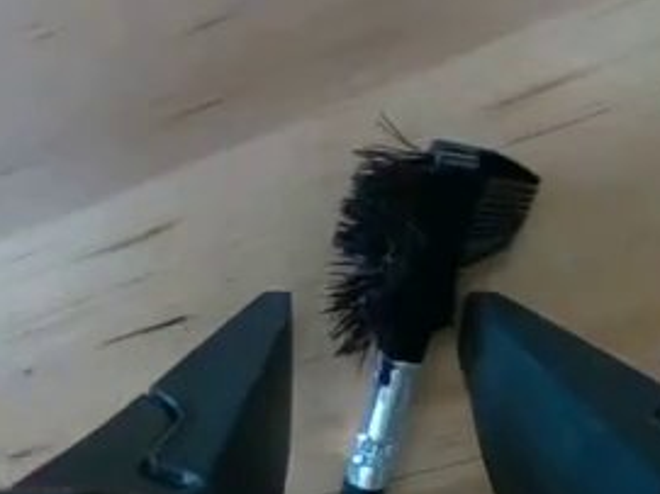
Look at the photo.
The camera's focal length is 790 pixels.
Seen from the camera, the point at column 281, row 441 lies at a depth of 9.1 centimeters.
In terms of distance to the camera, between the point at column 639, row 410 and the point at column 422, row 91 the larger belongs to the point at column 422, row 91.
The 3D distance between the point at column 49, row 317 and the point at column 422, row 91 comes to 6.0 centimeters.
The depth of the point at column 249, row 383 is 7.7 centimeters.
Measured point to point, the point at column 281, row 441 and the point at column 532, row 225 are 4.2 centimeters apart.
The estimated depth of the point at column 49, row 317 from the camera is 11.1 centimeters.
In camera coordinates, the point at column 532, row 225 has a depth of 10.3 centimeters.
